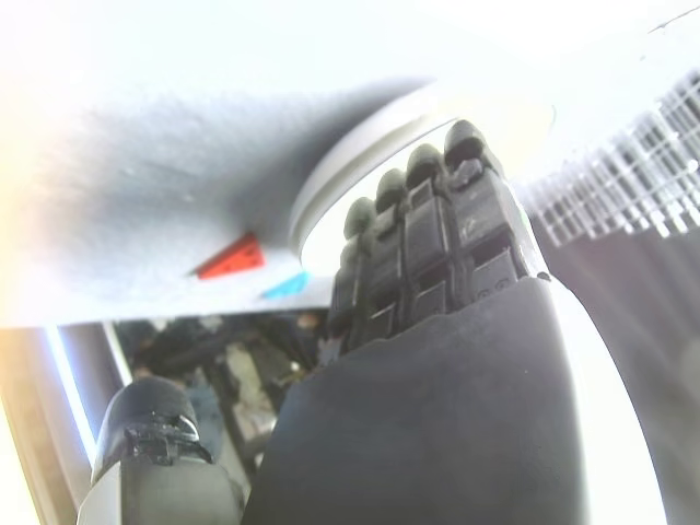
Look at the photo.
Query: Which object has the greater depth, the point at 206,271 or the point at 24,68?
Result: point at 206,271
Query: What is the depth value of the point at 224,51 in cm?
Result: 11.7
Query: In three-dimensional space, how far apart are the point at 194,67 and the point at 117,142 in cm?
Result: 4.0
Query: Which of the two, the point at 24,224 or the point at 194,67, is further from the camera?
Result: point at 24,224
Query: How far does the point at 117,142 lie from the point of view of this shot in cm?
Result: 12.7
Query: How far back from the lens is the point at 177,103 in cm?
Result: 12.5
